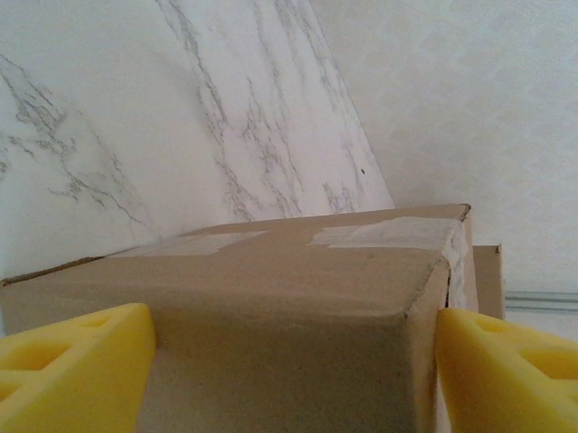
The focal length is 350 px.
Input: Shift the hand to face the box @ column 295, row 324: how much over and up or down? Answer in mm. Answer in JSON. Count right and down as positive.
Output: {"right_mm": 1, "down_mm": -17}
Input: distance camera the box @ column 295, row 324
Answer in mm. Answer in JSON.
Output: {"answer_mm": 73}
